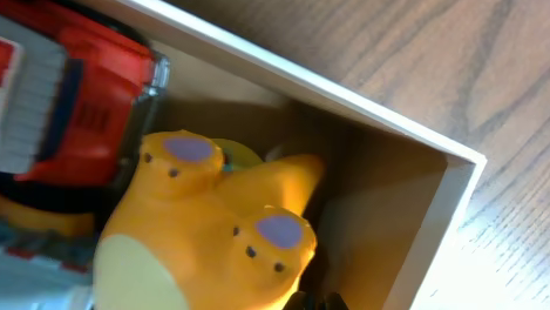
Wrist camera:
Distance between point <409, 283> and point <440, 31> please
[A] 0.580 m
[B] 1.220 m
[C] 0.131 m
[D] 0.276 m
Answer: C
How far from the camera would you say point <409, 283> is?
[A] 0.116 m
[B] 0.243 m
[C] 0.027 m
[D] 0.056 m
Answer: A
Can you tell me which is farther away, point <477, 227> or point <283, 227>?
[A] point <283, 227>
[B] point <477, 227>
Answer: B
Is the separation between point <453, 196> and the camera under 0.2 m?
[A] No
[B] Yes
Answer: B
What's the depth of point <117, 231> in this frame?
[A] 0.216 m
[B] 0.154 m
[C] 0.110 m
Answer: C
